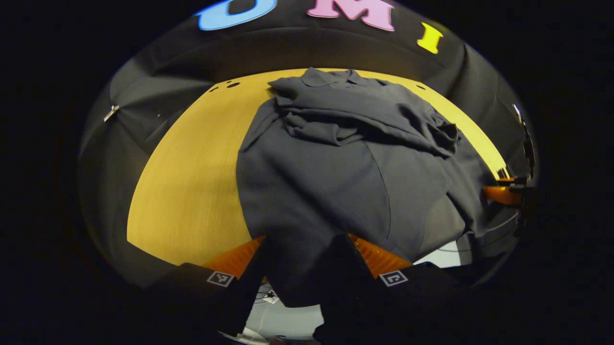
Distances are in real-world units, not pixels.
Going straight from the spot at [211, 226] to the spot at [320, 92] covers 29.4 centimetres.
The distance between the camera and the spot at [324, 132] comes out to 21.3 centimetres.
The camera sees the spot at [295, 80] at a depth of 37.5 centimetres.
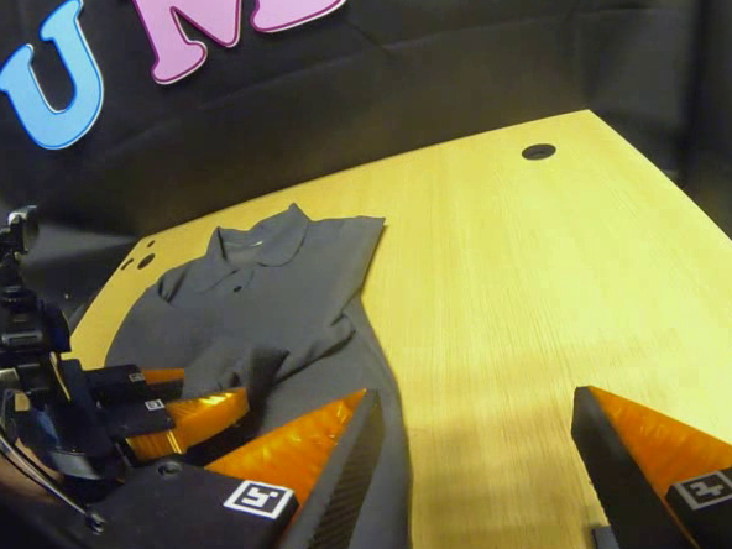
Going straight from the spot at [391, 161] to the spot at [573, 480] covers 62.3 centimetres.
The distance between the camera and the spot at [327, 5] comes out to 44.7 centimetres.
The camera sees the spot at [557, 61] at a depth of 49.8 centimetres.
